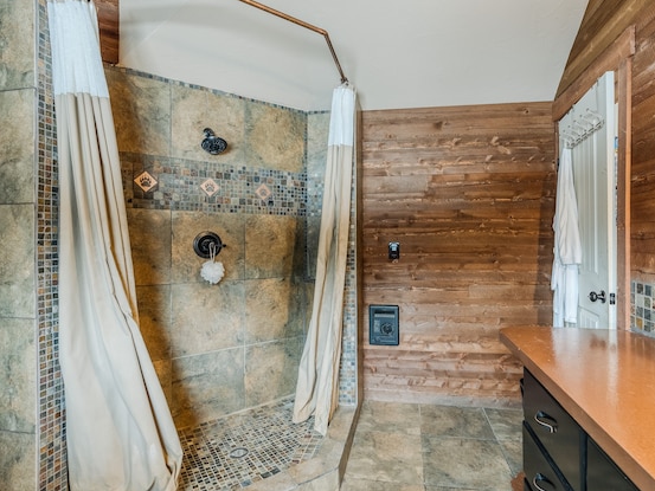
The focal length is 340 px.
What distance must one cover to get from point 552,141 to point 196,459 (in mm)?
2897

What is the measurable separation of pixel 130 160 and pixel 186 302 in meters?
0.83

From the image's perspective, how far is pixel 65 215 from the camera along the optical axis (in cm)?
130

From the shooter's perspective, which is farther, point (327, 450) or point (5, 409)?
point (327, 450)

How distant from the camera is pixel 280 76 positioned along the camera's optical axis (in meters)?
2.19

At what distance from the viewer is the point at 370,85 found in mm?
2312

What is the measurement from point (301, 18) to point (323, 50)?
0.22m

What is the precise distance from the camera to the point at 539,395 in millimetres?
1015

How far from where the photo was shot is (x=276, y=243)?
7.47 ft

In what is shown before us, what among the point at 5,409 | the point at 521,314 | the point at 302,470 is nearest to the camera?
the point at 5,409

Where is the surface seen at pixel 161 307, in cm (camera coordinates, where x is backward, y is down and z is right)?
(-194, 34, -92)

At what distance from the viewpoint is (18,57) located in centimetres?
130

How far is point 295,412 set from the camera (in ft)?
6.68

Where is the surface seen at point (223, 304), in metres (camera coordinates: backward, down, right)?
(-2.11, 0.36, -0.63)

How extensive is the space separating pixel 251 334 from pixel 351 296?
2.24ft

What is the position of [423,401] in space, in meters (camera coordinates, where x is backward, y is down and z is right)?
(-2.48, 1.15, 0.71)

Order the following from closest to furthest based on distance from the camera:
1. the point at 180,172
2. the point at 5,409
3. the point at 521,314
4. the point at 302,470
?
the point at 5,409 → the point at 302,470 → the point at 180,172 → the point at 521,314

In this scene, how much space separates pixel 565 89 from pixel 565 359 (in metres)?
1.88

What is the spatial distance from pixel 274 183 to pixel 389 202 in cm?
85

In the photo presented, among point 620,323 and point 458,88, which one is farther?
point 458,88

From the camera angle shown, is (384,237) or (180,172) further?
(384,237)

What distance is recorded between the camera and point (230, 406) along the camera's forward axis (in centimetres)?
213

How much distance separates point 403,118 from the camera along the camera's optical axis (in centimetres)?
247
